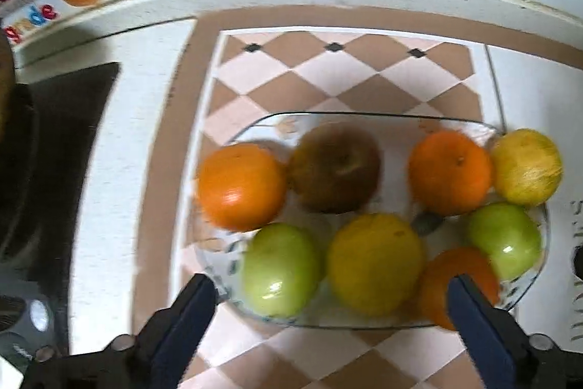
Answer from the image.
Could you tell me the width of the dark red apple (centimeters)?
6.0 centimetres
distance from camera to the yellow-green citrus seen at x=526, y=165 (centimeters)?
18.2 centimetres
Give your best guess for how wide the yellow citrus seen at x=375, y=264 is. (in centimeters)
6.1 centimetres
